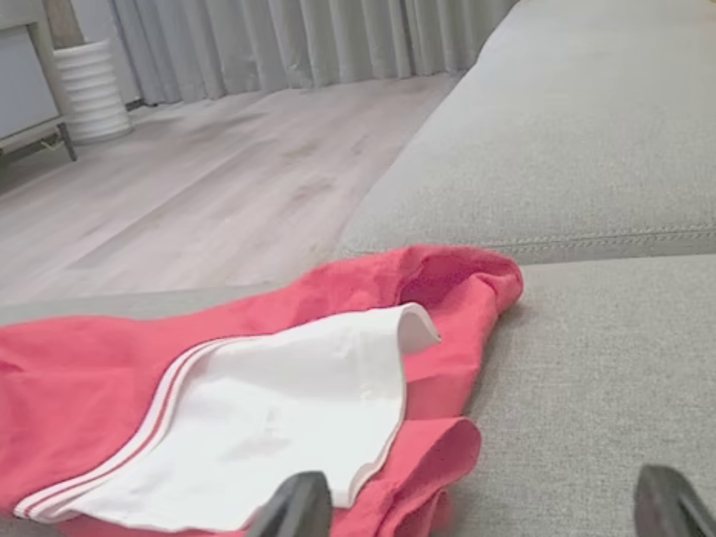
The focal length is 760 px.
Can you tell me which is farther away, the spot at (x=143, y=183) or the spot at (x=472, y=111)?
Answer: the spot at (x=143, y=183)
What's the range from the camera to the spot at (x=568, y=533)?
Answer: The spot at (x=568, y=533) sits about 0.7 ft away.
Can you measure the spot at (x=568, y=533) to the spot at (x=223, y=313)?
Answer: approx 0.8 ft
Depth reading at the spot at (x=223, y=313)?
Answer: 1.3 ft.
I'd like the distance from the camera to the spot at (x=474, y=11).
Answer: Roughly 12.3 ft from the viewpoint.
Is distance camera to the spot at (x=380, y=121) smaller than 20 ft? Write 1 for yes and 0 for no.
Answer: 1
